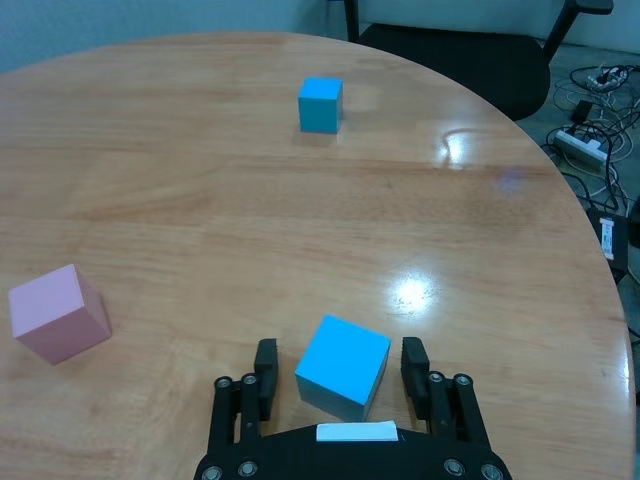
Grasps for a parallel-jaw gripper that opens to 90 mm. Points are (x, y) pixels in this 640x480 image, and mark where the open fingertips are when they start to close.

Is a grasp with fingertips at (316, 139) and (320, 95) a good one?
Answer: Yes

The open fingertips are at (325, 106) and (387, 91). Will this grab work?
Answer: No

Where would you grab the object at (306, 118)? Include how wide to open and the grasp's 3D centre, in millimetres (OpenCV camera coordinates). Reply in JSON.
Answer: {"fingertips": [[290, 113], [355, 118]], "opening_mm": 52, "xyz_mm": [5, -101, 309]}

